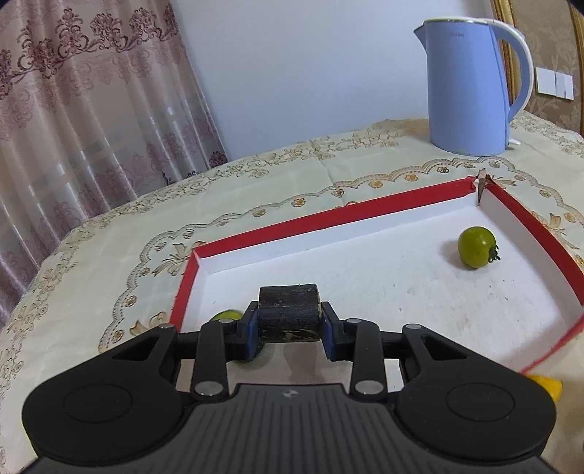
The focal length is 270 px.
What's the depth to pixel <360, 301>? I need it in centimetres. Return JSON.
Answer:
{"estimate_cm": 20.1}
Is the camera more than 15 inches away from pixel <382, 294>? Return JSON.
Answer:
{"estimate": false}
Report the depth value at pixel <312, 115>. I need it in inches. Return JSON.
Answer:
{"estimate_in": 41.6}
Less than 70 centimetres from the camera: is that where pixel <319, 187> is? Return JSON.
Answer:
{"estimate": true}
